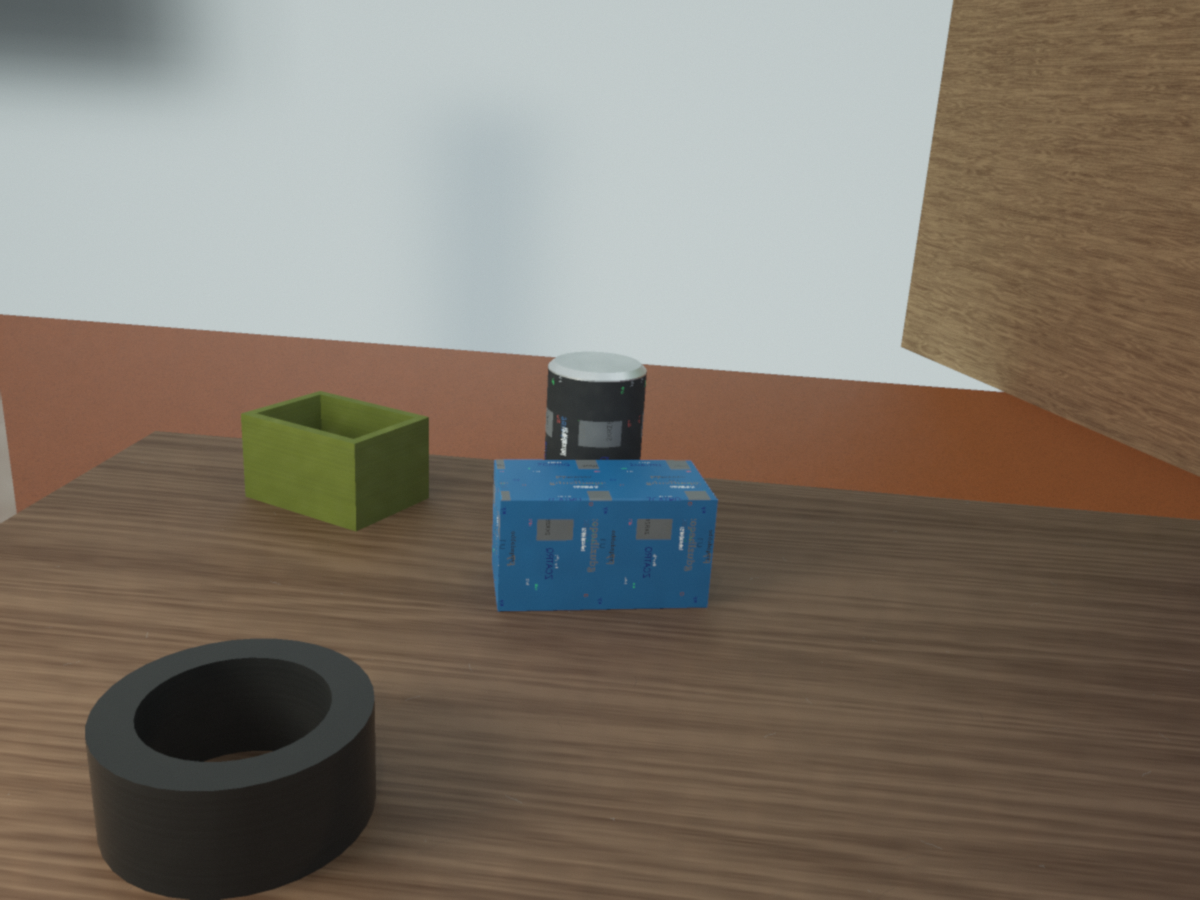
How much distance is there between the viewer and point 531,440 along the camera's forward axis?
154.45 inches

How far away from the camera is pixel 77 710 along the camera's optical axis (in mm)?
497

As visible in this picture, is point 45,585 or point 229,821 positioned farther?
point 45,585

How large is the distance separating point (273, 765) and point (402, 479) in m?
0.370

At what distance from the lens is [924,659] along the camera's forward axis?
0.589 m

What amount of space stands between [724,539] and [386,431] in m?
0.247

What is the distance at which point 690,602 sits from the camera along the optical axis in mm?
630

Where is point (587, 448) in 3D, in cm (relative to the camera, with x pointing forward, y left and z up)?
(68.3, 0.8, 0.1)

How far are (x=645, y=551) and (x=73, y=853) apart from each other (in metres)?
0.326

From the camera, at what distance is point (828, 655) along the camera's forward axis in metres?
0.587

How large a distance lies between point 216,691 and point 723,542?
37.4 cm

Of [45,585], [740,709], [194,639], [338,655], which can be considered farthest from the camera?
[45,585]

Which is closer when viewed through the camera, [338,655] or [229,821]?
[229,821]

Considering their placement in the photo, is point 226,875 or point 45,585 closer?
point 226,875

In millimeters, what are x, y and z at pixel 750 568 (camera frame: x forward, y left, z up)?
(691, -100, -78)

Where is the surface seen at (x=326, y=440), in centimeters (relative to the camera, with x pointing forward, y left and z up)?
(70.4, 18.4, 0.6)

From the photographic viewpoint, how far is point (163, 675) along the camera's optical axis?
0.442 meters

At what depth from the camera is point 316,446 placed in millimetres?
711

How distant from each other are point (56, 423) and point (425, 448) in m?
3.563

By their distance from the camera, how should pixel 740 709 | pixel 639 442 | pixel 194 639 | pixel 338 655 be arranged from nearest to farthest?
pixel 338 655 < pixel 740 709 < pixel 194 639 < pixel 639 442

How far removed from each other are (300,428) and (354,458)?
2.01 inches

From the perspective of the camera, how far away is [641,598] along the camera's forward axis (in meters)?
0.624

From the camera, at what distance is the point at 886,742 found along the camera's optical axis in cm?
50.9
